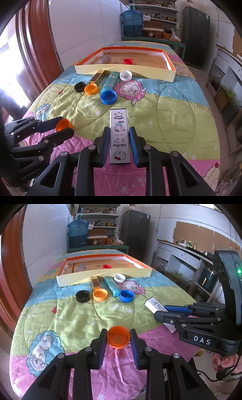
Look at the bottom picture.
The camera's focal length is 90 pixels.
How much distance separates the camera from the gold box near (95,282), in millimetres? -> 211
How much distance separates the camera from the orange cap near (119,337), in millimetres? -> 121
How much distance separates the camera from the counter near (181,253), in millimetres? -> 915
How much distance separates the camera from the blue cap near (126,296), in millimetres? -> 203
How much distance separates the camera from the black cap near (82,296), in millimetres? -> 184
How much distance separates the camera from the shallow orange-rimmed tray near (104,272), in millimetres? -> 241
